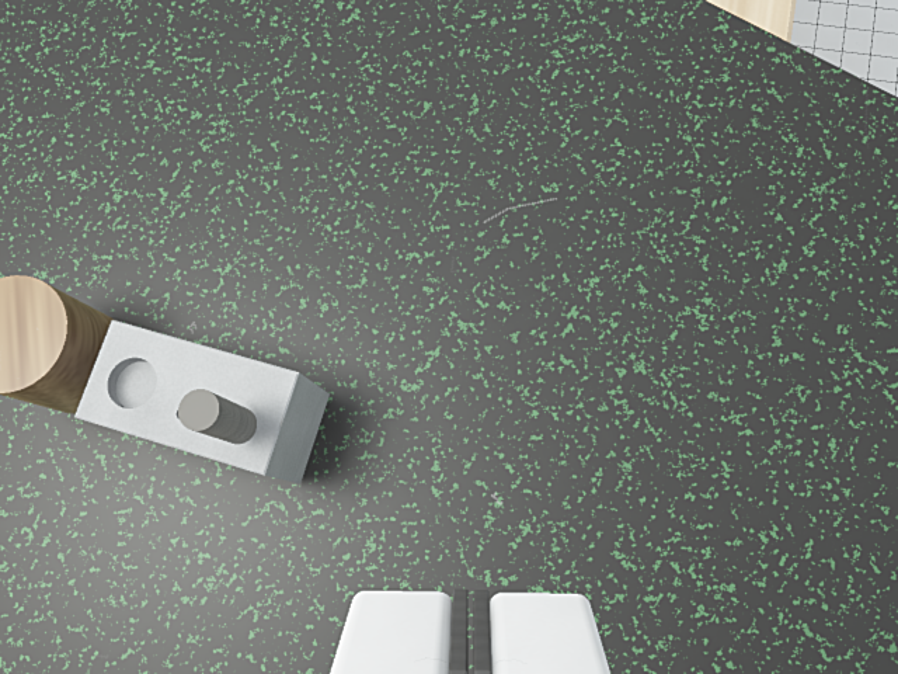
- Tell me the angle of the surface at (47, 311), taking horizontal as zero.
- 0 deg
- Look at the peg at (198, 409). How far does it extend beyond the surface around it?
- 1.2 inches
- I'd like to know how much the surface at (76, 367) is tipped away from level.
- 90 deg
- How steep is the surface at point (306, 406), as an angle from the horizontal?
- 90 deg
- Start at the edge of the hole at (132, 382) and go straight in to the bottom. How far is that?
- 0.2 inches
